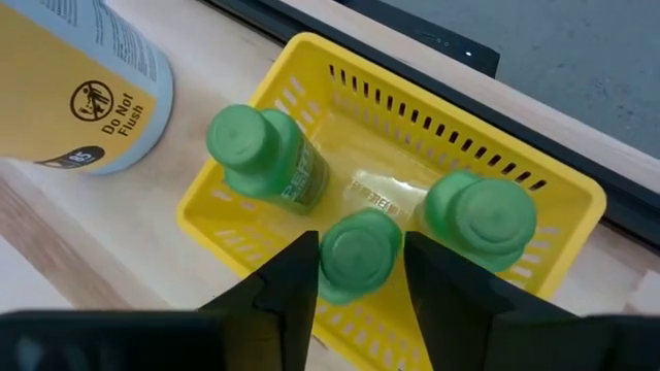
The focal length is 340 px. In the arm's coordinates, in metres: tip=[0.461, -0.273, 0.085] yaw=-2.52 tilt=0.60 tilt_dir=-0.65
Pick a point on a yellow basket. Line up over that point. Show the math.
Yellow basket: at (308, 71)
Spot straight below the gripper: (362, 243)
Error right in the picture ≈ -0.031 m
Error up in the picture ≈ 0.092 m
Picture right, in the arm's axes = (cos(yaw), sin(yaw)) = (cos(-2.52), sin(-2.52)) = (-0.813, -0.582)
Picture up, in the arm's axes = (-sin(yaw), cos(yaw)) = (0.582, -0.813)
Move = error right · picture right + error up · picture up = -0.031 · (-0.813, -0.582) + 0.092 · (0.582, -0.813) = (0.079, -0.057) m
Target = tip + move = (0.461, -0.273) + (0.079, -0.057) = (0.540, -0.330) m
Length of the move = √(0.079² + (-0.057)²) = 0.097 m
Lined up already (within 0.02 m)? 0.097 ≥ 0.02, so no
